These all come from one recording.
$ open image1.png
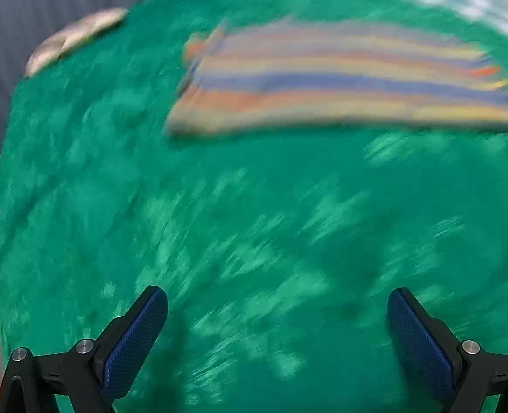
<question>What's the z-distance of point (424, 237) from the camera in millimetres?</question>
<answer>115 mm.</answer>
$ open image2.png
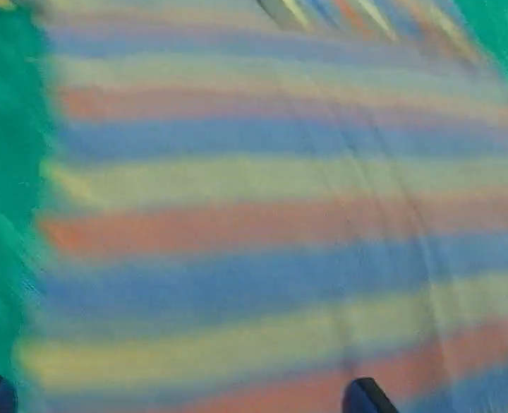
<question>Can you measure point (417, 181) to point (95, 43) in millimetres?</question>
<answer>202 mm.</answer>
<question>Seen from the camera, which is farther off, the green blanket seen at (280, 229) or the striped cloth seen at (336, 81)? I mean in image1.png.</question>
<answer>The striped cloth.</answer>
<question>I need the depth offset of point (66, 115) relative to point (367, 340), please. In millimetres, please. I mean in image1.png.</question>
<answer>152 mm.</answer>
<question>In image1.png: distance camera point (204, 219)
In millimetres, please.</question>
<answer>142 mm.</answer>
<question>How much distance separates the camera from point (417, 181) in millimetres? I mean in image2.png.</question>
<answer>232 mm.</answer>
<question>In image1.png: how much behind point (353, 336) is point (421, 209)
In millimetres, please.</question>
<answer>25 mm.</answer>
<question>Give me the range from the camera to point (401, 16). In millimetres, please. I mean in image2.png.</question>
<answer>359 mm.</answer>
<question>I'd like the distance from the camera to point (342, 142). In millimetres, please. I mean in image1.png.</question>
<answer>157 mm.</answer>
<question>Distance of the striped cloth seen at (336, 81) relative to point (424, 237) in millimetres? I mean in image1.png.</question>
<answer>130 mm.</answer>
